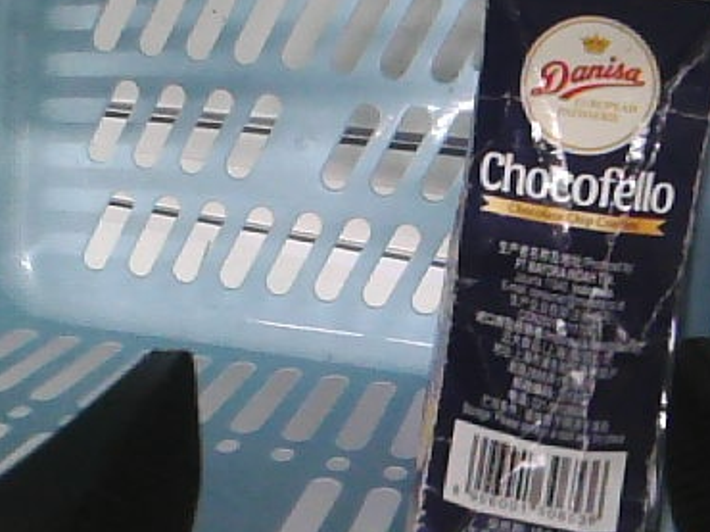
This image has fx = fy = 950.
Relative to the gripper's fingertips, the light blue basket is positioned 9.8 cm to the left, 0.1 cm up and 23.9 cm forward.
